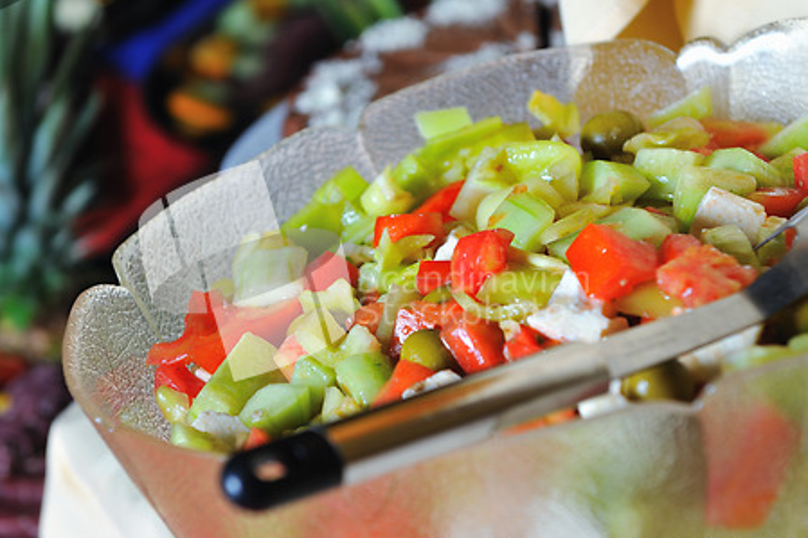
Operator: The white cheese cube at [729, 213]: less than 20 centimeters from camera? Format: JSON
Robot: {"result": false}
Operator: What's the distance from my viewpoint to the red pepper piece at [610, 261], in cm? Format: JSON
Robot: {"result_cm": 39.6}
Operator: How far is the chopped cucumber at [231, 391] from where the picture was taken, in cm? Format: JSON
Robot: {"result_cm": 42.8}
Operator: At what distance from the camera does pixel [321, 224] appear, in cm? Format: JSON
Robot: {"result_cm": 52.2}
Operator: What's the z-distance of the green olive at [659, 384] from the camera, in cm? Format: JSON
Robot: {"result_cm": 35.8}
